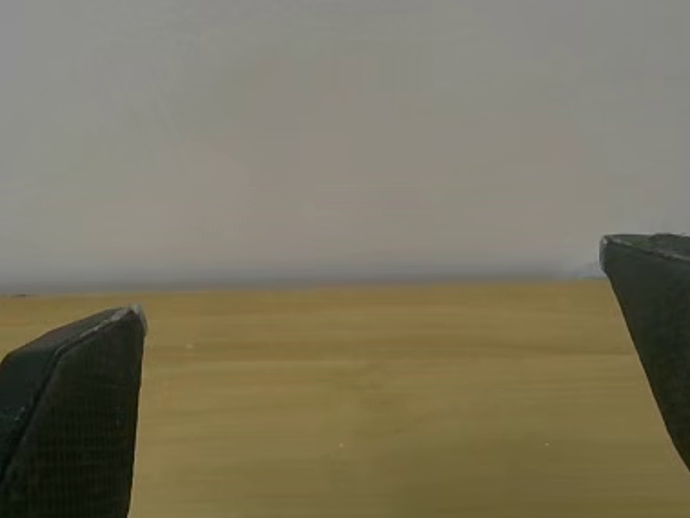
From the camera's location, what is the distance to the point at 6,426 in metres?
0.07

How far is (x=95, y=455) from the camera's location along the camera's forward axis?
0.258ft

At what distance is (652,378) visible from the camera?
0.300 feet

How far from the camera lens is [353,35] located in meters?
0.29

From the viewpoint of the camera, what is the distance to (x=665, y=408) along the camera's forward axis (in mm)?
88

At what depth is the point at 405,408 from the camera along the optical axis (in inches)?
11.91

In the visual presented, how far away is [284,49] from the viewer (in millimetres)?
293

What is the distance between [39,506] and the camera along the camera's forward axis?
0.216ft

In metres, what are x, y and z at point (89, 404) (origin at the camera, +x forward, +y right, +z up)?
(0.079, -0.029, -0.016)

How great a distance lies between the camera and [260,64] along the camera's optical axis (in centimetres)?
29.7
